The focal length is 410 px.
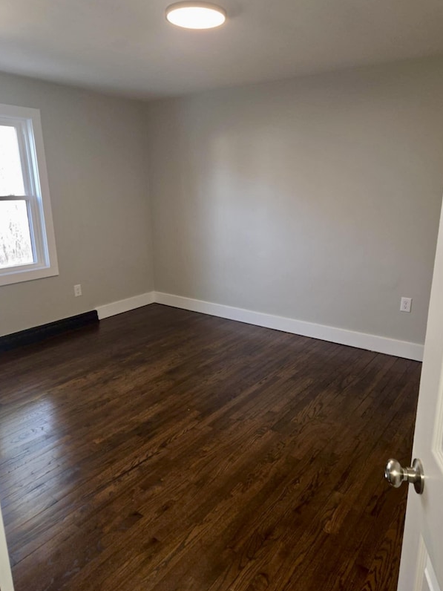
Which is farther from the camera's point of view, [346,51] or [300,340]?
[300,340]

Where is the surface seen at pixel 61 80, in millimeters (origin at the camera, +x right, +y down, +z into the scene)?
(-1379, -1856, 3548)

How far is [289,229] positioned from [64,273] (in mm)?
2245

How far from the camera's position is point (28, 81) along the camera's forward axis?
3500 millimetres

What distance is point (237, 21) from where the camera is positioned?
7.33 ft

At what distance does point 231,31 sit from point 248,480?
247 centimetres

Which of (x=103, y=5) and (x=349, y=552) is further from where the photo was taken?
(x=103, y=5)

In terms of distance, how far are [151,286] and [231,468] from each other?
3.26 meters

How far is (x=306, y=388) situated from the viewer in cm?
291

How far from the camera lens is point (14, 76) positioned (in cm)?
340

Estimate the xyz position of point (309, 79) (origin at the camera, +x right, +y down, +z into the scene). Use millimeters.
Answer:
(731, -1784, 3408)

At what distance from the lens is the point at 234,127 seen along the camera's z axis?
12.9 feet

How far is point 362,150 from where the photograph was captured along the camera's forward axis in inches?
129

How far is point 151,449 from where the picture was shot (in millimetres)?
2248

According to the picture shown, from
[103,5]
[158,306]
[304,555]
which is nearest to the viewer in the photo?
[304,555]

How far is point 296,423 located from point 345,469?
1.50 feet

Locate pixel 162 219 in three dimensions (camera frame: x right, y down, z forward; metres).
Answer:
(-0.69, -0.89, 4.78)

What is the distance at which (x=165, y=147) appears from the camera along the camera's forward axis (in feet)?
14.8

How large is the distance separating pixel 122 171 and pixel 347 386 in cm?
320

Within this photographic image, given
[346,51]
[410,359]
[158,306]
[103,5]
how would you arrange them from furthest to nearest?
[158,306], [410,359], [346,51], [103,5]

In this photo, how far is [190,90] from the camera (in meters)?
3.95

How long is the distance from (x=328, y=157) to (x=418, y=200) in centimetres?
82

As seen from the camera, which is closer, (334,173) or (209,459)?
(209,459)
